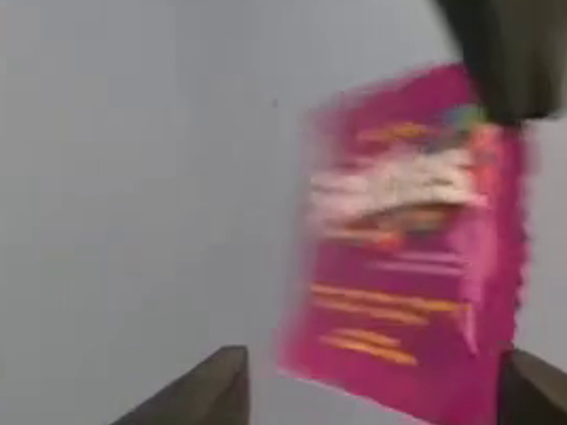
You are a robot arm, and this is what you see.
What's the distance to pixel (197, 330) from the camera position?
Approx. 0.242m
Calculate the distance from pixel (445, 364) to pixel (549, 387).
Approx. 0.027m
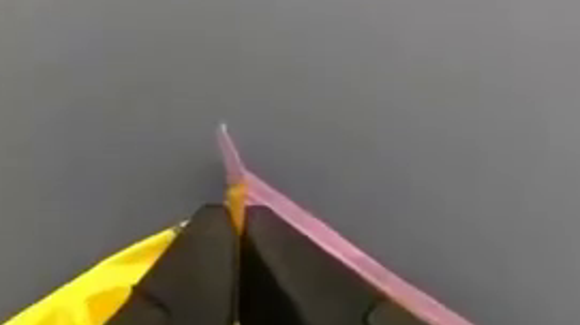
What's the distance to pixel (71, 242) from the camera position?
Approx. 0.108m
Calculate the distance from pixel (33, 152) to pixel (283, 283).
Approx. 0.049m
